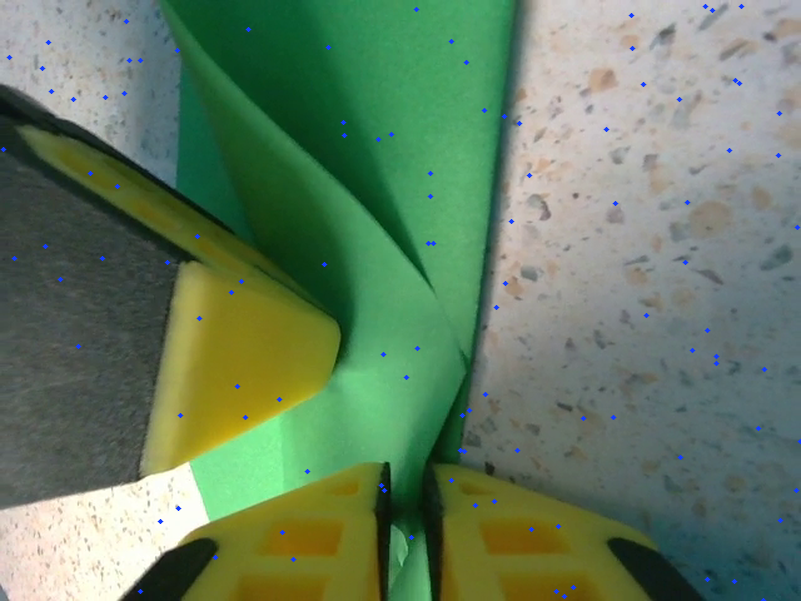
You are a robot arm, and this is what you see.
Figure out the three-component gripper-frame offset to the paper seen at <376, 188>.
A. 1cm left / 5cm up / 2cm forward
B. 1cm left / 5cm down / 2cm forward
A
